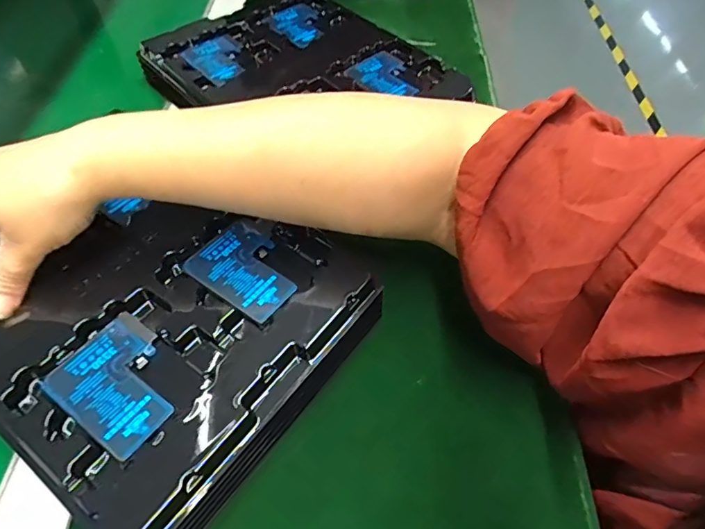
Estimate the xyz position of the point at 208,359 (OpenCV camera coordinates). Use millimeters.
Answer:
(-86, 57, 295)

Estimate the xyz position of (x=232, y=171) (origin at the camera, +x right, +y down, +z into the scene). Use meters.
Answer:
(-0.067, -0.052, 0.277)

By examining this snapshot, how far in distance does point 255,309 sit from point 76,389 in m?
0.106

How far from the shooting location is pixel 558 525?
0.264 meters

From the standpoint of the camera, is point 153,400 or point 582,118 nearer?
point 582,118

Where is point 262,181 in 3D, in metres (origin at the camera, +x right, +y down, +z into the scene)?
(-0.051, -0.047, 0.279)

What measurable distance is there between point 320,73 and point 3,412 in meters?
0.370

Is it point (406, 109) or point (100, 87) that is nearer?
point (406, 109)

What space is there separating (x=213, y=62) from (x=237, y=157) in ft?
0.913

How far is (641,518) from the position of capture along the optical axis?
0.787 ft

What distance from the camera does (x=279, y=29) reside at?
0.534 metres

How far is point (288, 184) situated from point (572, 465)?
0.237m

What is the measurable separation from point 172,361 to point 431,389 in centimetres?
16.4

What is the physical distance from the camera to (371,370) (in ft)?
1.054

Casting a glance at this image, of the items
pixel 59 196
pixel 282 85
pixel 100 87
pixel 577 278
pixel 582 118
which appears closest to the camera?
pixel 577 278

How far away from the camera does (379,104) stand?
0.280 meters

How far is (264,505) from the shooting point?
0.899 feet

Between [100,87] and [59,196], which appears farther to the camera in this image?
[100,87]

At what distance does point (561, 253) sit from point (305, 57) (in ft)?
1.216

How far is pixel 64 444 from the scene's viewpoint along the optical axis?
259 mm

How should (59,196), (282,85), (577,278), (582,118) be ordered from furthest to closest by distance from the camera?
1. (282,85)
2. (59,196)
3. (582,118)
4. (577,278)

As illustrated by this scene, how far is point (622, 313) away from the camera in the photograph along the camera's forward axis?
7.61 inches

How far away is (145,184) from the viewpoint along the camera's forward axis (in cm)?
28.0
